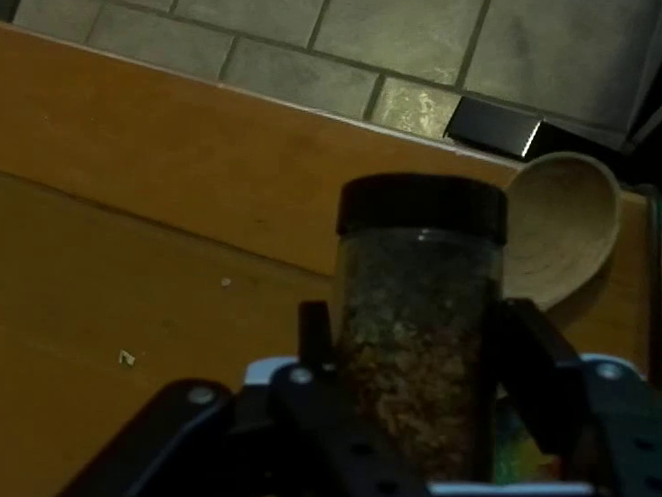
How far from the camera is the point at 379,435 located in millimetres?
101

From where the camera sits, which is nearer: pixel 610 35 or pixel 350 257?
pixel 350 257

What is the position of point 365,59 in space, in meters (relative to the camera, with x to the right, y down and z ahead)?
(0.069, -0.388, 1.370)

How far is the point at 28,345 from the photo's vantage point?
0.328 m

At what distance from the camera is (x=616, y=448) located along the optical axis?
9.7 cm

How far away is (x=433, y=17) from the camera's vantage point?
1376 mm

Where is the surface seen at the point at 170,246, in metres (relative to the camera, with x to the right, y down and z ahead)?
(-0.082, -0.001, 0.333)

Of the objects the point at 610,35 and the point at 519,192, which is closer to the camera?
the point at 519,192

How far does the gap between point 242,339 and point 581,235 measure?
16.5 cm

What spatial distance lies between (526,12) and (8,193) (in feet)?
4.055

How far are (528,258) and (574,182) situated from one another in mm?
41

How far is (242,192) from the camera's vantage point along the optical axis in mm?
336

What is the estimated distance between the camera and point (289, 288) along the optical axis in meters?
0.322

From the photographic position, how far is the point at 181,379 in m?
0.316

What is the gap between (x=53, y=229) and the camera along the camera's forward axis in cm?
34.1

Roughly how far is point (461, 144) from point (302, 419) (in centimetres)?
113.4

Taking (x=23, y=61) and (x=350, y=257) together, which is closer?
(x=350, y=257)

